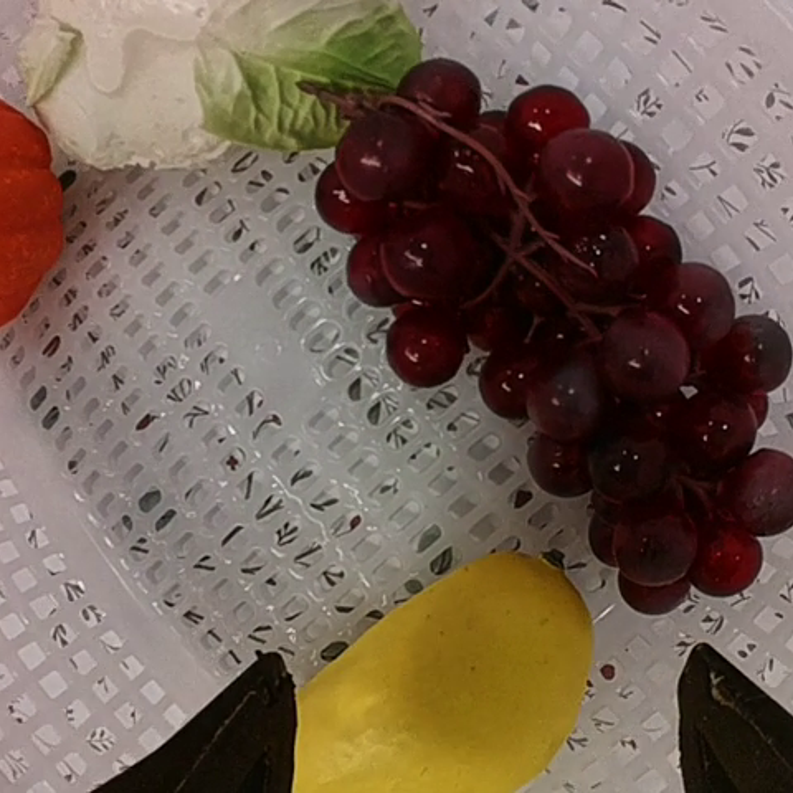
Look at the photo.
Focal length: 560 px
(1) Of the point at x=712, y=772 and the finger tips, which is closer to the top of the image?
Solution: The finger tips are closer to the top edge than the point at x=712, y=772.
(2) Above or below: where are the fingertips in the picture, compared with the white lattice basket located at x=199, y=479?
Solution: In the picture, the fingertips are below the white lattice basket located at x=199, y=479.
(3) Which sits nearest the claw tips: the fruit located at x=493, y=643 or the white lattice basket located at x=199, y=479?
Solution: Pretty sure it's the fruit.
